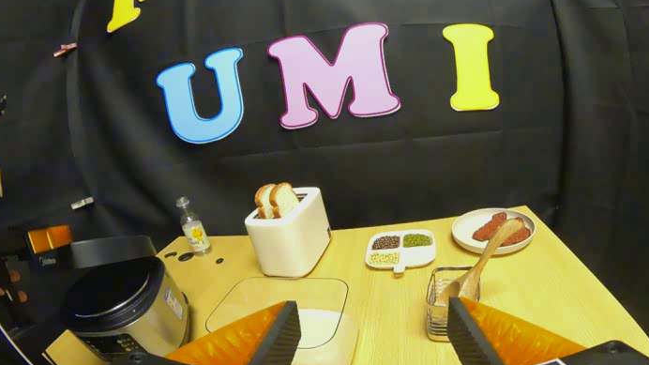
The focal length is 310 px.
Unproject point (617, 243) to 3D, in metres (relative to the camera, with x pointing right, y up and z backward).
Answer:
(0.944, -0.250, -0.610)

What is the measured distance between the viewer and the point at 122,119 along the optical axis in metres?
0.884

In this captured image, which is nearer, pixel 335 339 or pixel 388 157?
pixel 335 339

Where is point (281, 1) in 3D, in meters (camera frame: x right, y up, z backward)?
(-0.156, 0.624, -0.765)

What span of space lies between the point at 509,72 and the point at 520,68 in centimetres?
5.0

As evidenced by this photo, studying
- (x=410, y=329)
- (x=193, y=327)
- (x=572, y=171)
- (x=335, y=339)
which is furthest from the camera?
(x=572, y=171)

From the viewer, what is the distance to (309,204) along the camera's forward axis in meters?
0.692

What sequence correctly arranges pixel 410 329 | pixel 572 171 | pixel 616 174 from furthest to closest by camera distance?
pixel 572 171 → pixel 616 174 → pixel 410 329

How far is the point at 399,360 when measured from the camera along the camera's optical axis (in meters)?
0.352

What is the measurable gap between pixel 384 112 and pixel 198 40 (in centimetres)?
67.4

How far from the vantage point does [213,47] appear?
2.746ft

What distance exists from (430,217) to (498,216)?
27.3 centimetres

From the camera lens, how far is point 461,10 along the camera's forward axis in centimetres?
73.7

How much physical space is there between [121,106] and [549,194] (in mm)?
1595

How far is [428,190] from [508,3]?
0.805m

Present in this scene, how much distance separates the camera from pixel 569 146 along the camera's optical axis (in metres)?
0.786

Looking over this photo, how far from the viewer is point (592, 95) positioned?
0.652 metres

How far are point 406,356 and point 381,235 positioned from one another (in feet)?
1.357

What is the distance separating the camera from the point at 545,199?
0.874 meters

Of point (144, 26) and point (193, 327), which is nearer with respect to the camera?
point (193, 327)

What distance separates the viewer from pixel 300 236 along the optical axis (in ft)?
2.092

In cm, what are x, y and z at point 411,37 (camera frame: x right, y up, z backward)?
(24.5, 49.4, -77.3)

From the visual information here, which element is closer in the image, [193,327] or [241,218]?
[193,327]
